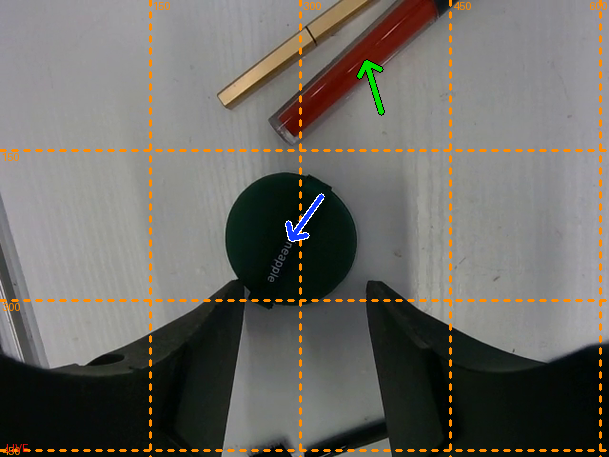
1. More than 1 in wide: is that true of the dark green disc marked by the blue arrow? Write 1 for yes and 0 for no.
1
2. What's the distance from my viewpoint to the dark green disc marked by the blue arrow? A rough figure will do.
5 in.
